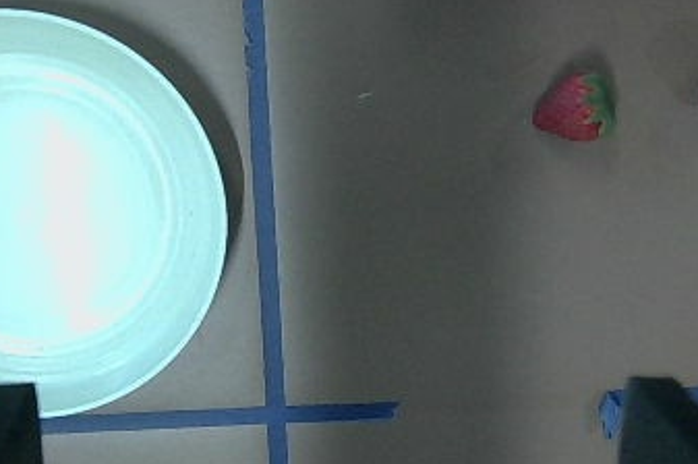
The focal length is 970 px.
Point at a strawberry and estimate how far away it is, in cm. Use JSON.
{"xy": [576, 110], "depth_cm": 42.8}
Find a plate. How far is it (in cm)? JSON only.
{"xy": [15, 193], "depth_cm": 46.6}
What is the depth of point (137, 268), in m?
0.47
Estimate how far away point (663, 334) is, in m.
0.48
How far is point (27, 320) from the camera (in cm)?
48.2
